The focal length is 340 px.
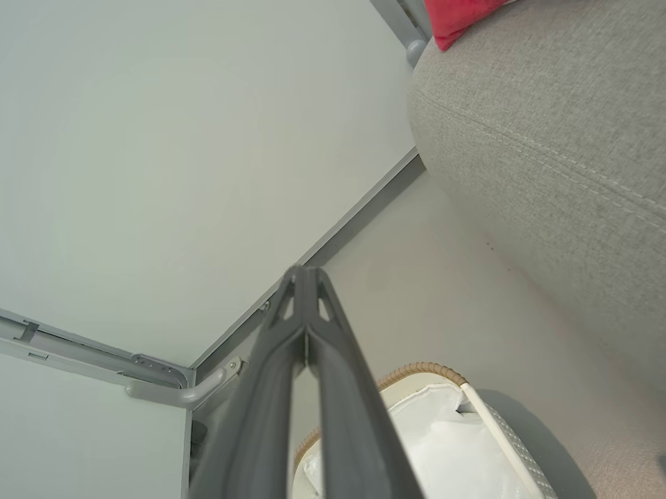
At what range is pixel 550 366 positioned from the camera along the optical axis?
37.0cm

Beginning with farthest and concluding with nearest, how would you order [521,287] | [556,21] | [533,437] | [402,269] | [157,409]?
[157,409], [402,269], [521,287], [533,437], [556,21]

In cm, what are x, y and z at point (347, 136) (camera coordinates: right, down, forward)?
(2.5, -20.3, 63.7)

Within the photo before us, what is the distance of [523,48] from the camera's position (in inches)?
9.69

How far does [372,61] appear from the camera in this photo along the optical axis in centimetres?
57.3

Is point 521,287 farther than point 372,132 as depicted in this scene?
No

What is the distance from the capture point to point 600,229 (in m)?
0.187

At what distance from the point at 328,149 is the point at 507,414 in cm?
49.1

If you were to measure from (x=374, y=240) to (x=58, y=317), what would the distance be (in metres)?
0.719

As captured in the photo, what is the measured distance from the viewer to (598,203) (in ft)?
0.610

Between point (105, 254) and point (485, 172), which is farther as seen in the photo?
point (105, 254)

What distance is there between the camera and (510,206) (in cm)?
25.4

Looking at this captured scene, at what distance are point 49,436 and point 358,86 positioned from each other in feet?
2.762

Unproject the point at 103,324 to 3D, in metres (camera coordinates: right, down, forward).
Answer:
(-0.539, 0.175, 0.738)

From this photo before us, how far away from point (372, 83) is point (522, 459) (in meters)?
0.551

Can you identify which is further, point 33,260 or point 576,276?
point 33,260

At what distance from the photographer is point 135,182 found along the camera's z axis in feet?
1.932

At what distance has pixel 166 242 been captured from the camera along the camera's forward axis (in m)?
0.667

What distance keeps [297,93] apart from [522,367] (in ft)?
1.657

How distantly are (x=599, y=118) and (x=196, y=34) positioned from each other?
516 millimetres

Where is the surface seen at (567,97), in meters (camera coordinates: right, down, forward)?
(0.130, -0.085, 0.208)

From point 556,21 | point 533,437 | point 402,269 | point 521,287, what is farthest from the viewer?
point 402,269

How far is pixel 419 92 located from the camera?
0.354m
